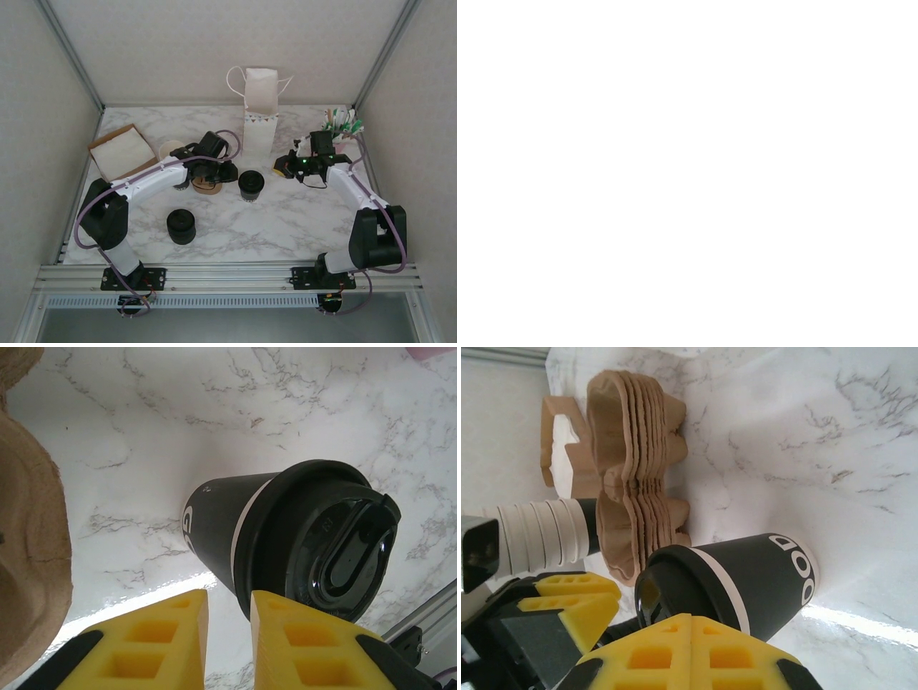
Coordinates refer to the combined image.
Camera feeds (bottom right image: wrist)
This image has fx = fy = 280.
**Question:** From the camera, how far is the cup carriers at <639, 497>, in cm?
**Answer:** 27.5

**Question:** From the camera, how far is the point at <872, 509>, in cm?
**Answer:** 17.6

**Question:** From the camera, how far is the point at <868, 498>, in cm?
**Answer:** 17.7

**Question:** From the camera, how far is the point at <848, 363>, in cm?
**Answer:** 17.1

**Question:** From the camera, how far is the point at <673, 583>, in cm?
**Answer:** 14.7

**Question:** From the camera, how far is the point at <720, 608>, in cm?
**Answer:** 13.6

